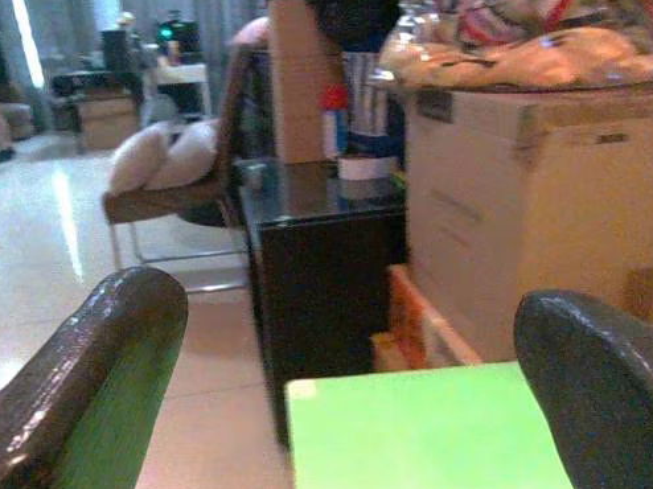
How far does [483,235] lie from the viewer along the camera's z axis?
2.155 feet

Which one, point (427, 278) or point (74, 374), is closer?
point (74, 374)

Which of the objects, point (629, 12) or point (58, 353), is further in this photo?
point (629, 12)

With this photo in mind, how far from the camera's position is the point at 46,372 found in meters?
0.066

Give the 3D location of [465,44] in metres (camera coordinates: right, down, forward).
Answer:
(0.175, -0.251, 0.673)

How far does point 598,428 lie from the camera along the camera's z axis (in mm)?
77

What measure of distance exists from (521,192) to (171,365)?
526 millimetres

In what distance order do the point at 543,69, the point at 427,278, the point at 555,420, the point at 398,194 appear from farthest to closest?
the point at 398,194
the point at 427,278
the point at 543,69
the point at 555,420

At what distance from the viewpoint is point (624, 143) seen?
1.828ft

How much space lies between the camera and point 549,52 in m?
0.620

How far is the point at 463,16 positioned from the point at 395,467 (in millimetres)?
531

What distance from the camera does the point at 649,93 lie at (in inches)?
22.10

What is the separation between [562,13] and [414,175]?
1.035 ft

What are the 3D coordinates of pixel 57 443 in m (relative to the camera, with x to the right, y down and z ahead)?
(-0.031, 0.023, 0.060)

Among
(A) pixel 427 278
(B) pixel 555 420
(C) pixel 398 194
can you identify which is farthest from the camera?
(C) pixel 398 194

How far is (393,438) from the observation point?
1.428ft

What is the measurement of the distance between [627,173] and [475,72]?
21.7cm

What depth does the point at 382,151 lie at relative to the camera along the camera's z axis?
1.140 m

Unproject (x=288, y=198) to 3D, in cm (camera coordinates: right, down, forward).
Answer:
(-7.2, -8.8, 103.3)

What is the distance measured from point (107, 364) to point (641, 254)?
66.1cm

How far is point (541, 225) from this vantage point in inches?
22.26

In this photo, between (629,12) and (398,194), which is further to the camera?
(398,194)

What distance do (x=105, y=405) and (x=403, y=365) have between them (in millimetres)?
890
